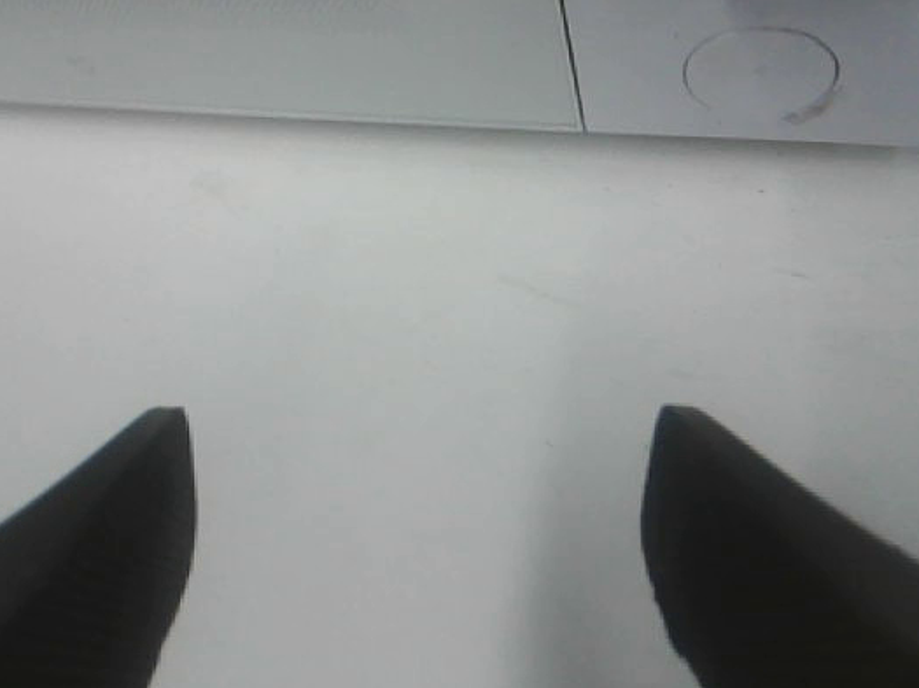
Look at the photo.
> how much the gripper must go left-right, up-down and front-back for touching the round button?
Estimate: 3.5 inches right, 1.3 inches up and 4.6 inches forward.
